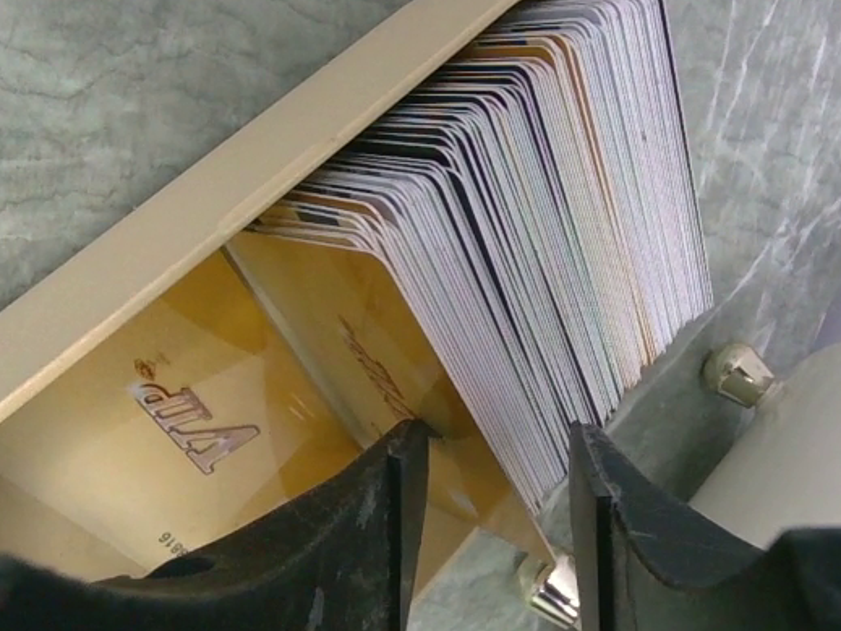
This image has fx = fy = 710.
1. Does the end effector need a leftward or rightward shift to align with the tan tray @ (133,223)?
Left
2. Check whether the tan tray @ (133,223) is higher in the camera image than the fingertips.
Yes
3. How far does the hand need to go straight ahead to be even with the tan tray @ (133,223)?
23 mm
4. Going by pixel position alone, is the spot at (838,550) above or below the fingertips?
Below
